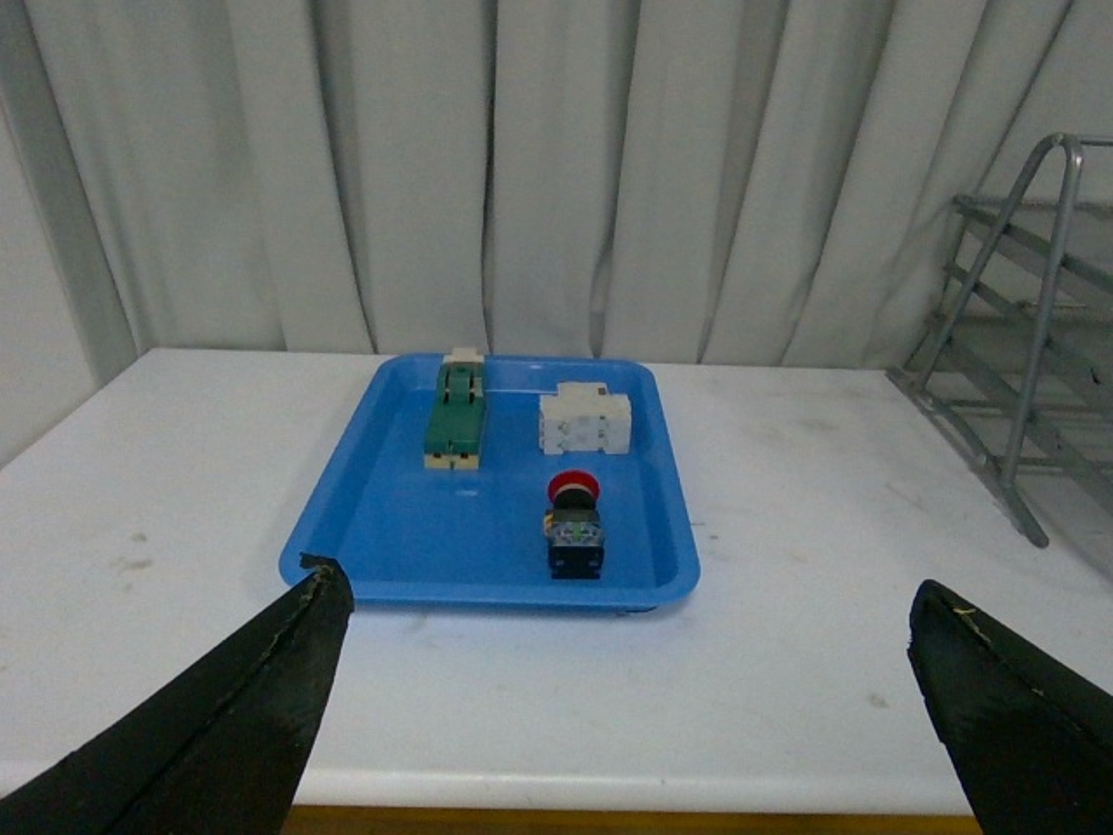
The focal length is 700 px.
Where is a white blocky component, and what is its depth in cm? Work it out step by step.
Position in the image: (585, 418)
Endpoints: (539, 418), (630, 418)
Apparent span = 630 - 539 = 91 px
Real span: about 7.4 cm
Distance from the camera = focal length * real span / apparent span = 700 * 7.4 / 91 = 56.9 cm
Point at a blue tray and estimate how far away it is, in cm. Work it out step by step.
Position in the image: (419, 534)
Endpoints: (323, 476), (681, 487)
Apparent span = sqrt((681 - 323)^2 + (487 - 476)^2) = 358 px
Real span: about 25.7 cm
Distance from the camera = focal length * real span / apparent span = 700 * 25.7 / 358 = 50.3 cm
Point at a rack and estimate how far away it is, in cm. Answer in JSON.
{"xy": [1033, 400], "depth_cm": 56.7}
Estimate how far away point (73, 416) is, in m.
0.625
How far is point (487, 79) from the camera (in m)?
0.591
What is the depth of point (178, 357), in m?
0.732
